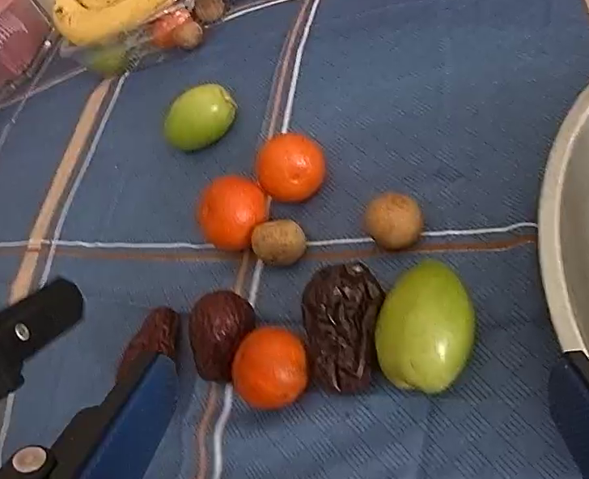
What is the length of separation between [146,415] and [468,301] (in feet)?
0.43

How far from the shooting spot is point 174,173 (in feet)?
1.11

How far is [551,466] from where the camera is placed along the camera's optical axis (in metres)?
0.16

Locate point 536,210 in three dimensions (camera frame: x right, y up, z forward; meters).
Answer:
(0.110, 0.013, 0.206)

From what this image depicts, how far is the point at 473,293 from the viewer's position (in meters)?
0.21

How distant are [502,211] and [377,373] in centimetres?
9.3

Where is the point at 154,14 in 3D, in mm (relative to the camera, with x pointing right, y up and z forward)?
(-121, 183, 372)

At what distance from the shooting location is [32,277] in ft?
1.21

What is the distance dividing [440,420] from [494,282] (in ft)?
0.21

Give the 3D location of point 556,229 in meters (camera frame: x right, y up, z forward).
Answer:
(0.098, 0.003, 0.168)

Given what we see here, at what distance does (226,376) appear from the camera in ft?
0.75

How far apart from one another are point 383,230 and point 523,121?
9.5cm

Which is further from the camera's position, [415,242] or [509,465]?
[415,242]

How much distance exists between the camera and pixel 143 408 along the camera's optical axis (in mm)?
95

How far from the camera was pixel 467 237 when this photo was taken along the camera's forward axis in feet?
0.72

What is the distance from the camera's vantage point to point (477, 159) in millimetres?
233

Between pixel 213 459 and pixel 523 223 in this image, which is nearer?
pixel 523 223

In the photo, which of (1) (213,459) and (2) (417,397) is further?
(1) (213,459)

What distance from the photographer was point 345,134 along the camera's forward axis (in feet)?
0.92

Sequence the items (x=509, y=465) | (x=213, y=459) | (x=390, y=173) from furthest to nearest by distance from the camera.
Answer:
(x=390, y=173), (x=213, y=459), (x=509, y=465)

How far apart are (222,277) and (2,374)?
0.17 metres

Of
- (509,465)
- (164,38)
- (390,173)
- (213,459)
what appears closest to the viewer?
(509,465)

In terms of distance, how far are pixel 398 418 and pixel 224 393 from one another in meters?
0.09
